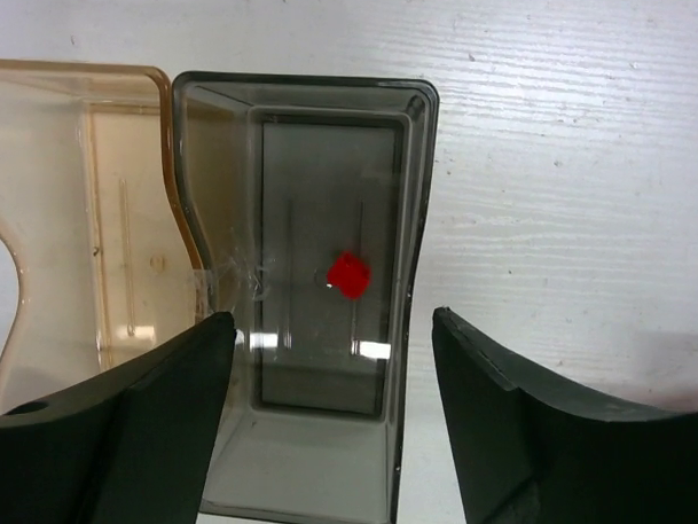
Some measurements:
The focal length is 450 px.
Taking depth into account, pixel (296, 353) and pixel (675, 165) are 18.7 centimeters apart.
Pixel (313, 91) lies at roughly 13.8 centimeters from the camera.
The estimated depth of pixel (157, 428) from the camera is 9.2 centimeters.
